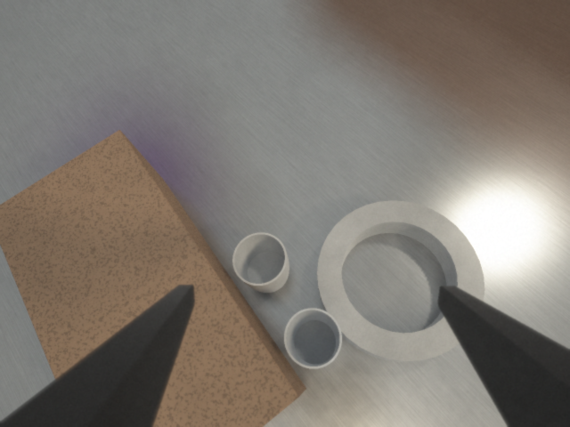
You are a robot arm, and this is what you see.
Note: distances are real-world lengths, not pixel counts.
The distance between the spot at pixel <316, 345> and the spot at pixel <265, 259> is 7.4 cm.
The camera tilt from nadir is 23 deg.
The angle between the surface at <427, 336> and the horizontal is 0 deg.
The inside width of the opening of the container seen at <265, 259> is 3.4 cm.
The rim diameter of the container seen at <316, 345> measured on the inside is 3.1 cm.
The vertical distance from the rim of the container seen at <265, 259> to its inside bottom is 3.6 cm.
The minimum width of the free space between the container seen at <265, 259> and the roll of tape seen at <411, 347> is 2.0 cm.
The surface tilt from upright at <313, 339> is 90 deg.
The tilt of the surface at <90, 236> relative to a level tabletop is 0 deg.
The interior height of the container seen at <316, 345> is 4.1 cm.
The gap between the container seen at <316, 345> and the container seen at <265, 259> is 2.7 cm.
